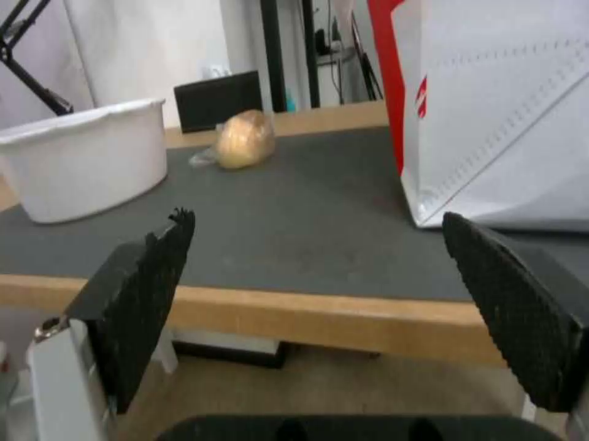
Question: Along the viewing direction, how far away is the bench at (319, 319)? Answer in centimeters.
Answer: 23.3 centimeters, roughly.

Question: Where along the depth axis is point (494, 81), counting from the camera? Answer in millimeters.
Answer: It's about 217 millimeters away.

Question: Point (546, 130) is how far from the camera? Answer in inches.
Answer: Maybe 8.3 inches.

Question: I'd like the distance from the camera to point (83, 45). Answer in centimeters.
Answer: It's about 97.3 centimeters away.

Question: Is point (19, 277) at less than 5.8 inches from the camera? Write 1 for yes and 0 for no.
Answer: 0

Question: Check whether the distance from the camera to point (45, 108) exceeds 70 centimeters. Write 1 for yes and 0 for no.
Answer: 1

